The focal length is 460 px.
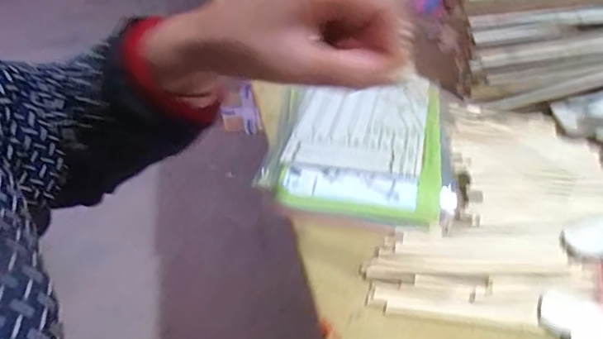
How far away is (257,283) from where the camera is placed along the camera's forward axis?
1257mm

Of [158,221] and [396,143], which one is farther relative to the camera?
[158,221]

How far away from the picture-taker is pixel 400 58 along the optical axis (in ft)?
0.869

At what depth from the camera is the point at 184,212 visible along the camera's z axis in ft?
4.869

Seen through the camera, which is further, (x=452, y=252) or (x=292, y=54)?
(x=452, y=252)

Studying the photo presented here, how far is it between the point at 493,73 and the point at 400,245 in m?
0.245

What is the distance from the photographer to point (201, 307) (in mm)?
1210

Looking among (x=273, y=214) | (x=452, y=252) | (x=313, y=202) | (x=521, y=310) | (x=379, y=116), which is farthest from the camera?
(x=273, y=214)

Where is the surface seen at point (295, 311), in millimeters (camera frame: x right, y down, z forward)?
(-16, 361, 1173)

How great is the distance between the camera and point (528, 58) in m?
0.489

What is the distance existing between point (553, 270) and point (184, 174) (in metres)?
1.380

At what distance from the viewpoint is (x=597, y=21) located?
0.483 m

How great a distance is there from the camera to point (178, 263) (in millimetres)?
1341

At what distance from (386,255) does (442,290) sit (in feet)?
0.156

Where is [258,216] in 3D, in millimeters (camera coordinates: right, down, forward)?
(-137, 147, 1452)

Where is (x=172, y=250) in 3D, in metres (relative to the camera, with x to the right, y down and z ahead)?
(-0.387, 0.243, 1.379)

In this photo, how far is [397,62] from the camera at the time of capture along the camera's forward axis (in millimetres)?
266

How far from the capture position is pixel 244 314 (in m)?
1.183

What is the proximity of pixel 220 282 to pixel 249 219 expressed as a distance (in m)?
0.241

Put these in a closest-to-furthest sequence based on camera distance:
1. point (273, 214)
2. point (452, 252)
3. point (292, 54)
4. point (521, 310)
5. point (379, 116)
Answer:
1. point (292, 54)
2. point (521, 310)
3. point (452, 252)
4. point (379, 116)
5. point (273, 214)

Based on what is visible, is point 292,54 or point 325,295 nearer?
point 292,54

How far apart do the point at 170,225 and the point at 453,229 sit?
1.209 metres

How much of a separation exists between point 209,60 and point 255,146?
1.410m
